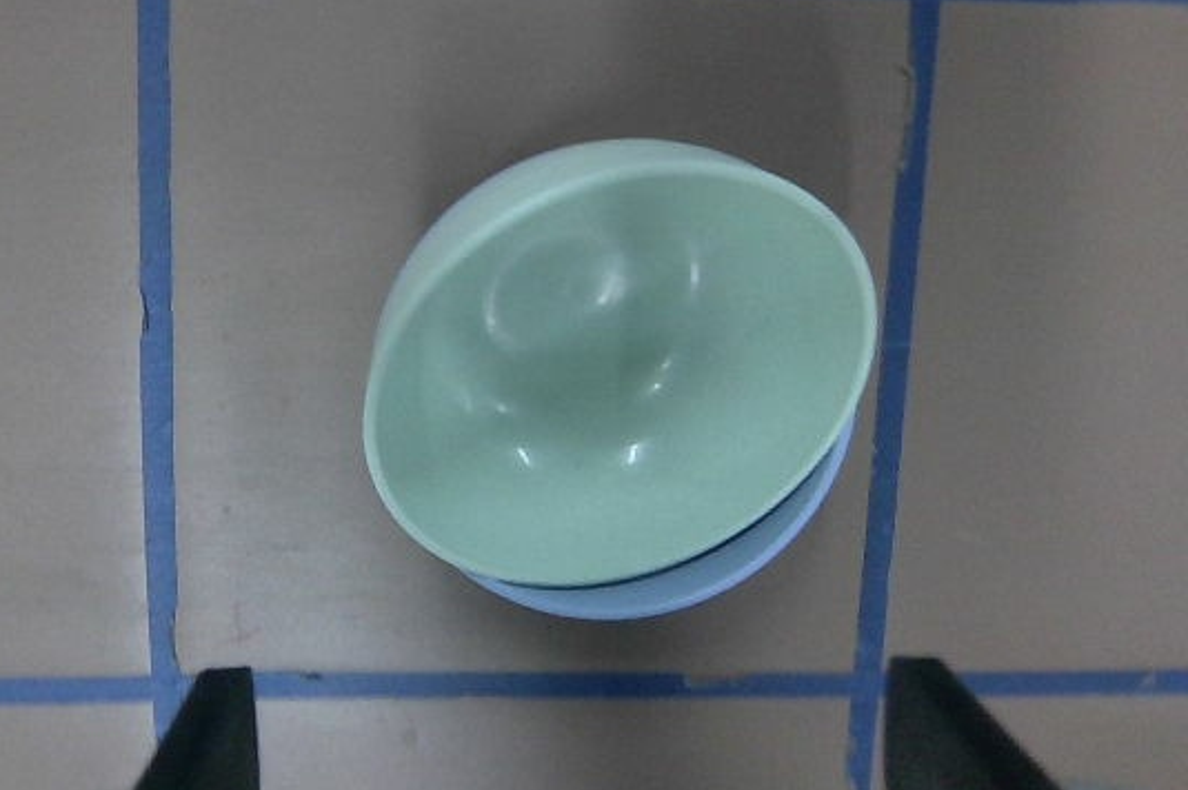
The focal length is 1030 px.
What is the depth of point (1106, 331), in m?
0.347
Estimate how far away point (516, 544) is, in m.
0.302
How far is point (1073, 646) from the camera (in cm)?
36.3
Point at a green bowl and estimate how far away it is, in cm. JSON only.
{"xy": [627, 338], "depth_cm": 32.6}
